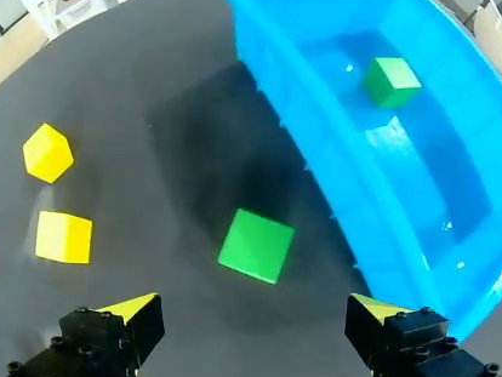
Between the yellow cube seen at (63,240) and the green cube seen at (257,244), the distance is 11.9 cm.
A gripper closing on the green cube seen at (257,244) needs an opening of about 3.0 cm.
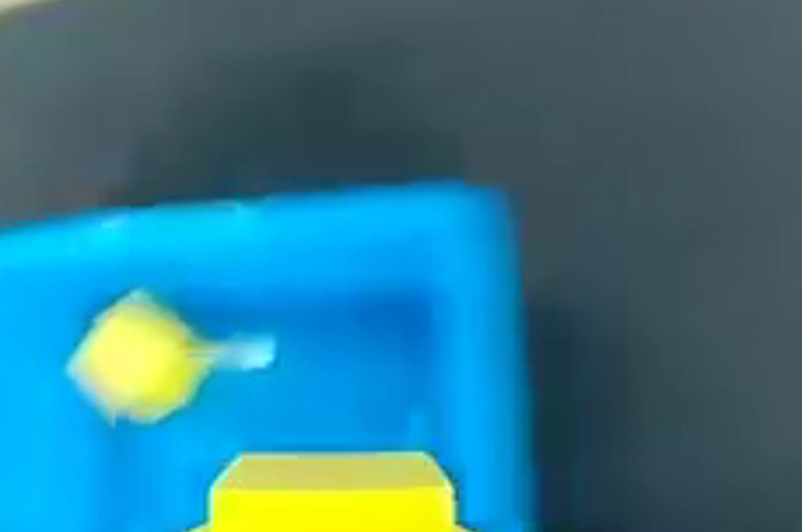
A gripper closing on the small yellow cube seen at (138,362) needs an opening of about 4.4 cm.
